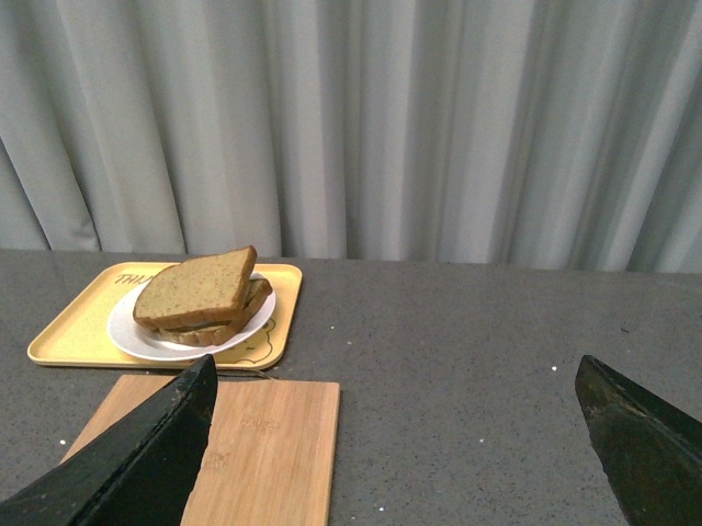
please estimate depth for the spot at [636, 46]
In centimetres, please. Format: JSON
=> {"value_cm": 57}
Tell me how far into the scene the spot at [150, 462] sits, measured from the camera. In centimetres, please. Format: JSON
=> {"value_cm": 7}
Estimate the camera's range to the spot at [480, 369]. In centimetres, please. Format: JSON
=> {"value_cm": 50}
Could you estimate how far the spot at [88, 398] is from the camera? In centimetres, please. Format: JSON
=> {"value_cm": 47}
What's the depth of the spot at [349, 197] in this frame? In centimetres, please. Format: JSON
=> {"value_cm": 71}
